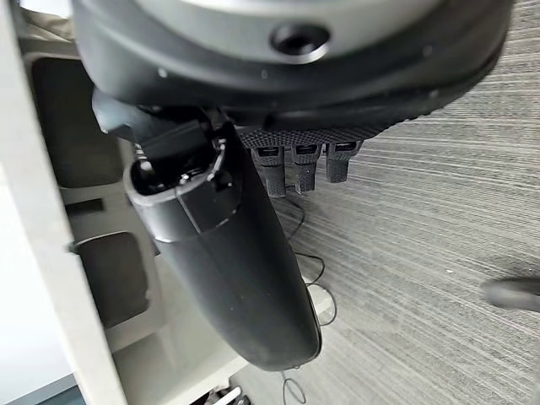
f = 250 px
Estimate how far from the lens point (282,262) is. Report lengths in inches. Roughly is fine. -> 4 inches
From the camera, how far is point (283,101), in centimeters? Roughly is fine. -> 5 centimeters
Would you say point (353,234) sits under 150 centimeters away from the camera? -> yes
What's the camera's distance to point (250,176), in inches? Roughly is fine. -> 3 inches
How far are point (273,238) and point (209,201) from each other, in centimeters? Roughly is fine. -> 3 centimeters
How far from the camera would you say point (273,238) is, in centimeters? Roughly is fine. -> 9 centimeters
